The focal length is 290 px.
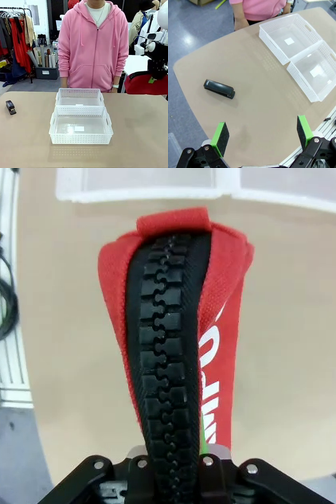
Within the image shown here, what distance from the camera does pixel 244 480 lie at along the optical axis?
92mm

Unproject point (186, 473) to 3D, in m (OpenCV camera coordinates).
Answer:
(0.006, 0.045, 0.087)

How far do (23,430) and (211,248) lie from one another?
5.483 feet

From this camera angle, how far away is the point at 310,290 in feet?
1.330

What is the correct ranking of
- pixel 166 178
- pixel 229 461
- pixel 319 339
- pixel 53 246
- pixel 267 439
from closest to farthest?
pixel 229 461 < pixel 166 178 < pixel 53 246 < pixel 319 339 < pixel 267 439

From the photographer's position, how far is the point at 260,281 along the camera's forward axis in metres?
0.403

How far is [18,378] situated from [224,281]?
60.5 centimetres

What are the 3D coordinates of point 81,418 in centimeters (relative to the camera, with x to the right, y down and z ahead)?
(-14.5, 13.7, 45.4)

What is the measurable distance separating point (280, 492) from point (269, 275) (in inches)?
14.42

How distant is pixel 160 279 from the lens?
8.2cm

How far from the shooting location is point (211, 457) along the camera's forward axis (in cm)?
10.3

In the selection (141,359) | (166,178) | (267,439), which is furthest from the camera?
(267,439)

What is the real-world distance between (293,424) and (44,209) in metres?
0.537

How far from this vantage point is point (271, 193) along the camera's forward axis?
0.307 m

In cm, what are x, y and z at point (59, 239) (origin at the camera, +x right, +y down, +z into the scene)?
(-15.9, -14.2, 38.9)

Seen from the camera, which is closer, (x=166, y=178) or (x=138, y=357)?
(x=138, y=357)

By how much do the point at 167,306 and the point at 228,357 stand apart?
0.228ft

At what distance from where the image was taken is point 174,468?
8.7 centimetres

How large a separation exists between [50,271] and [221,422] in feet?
1.144

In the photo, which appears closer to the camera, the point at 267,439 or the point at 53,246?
the point at 53,246

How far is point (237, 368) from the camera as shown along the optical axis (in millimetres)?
434

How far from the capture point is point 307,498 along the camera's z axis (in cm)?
7.7
